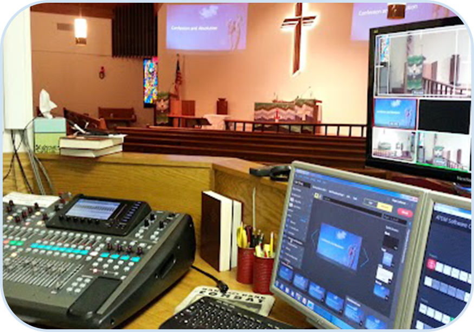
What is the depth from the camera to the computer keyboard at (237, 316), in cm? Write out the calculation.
Edge pixels: (158, 328), (299, 328)
Physical size parallel to the image plane ≈ 32.0 cm
Apparent size = 299 - 158 = 141 px
Focal length ≈ 500 px
Depth = focal length · physical size / apparent size = 500 · 32.0 / 141 = 113.5 cm
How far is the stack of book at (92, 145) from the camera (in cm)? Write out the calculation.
Edge pixels: (58, 147), (123, 145)
Physical size parallel to the image plane ≈ 25.1 cm
Apparent size = √((123 - 58)² + (147 - 145)²) = 65 px
Depth = focal length · physical size / apparent size = 500 · 25.1 / 65 = 193.1 cm
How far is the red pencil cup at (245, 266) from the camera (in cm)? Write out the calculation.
Edge pixels: (246, 247), (243, 284)
Physical size parallel to the image plane ≈ 10.7 cm
Apparent size = √((246 - 243)² + (284 - 247)²) = 37 px
Depth = focal length · physical size / apparent size = 500 · 10.7 / 37 = 144.6 cm
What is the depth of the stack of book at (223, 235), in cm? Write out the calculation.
Edge pixels: (222, 194), (219, 271)
Physical size parallel to the image plane ≈ 24.5 cm
Apparent size = √((222 - 219)² + (271 - 194)²) = 77 px
Depth = focal length · physical size / apparent size = 500 · 24.5 / 77 = 159.1 cm
